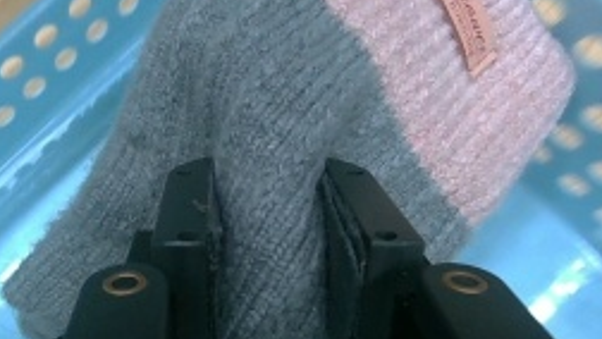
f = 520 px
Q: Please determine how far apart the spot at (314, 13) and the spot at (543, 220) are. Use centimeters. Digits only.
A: 12.4
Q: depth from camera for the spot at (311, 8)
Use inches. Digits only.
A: 4.8
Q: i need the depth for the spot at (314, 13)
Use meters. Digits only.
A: 0.121
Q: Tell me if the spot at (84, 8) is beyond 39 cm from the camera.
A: no
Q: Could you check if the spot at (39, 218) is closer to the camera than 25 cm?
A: yes
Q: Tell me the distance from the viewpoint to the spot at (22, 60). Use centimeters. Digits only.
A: 16.4
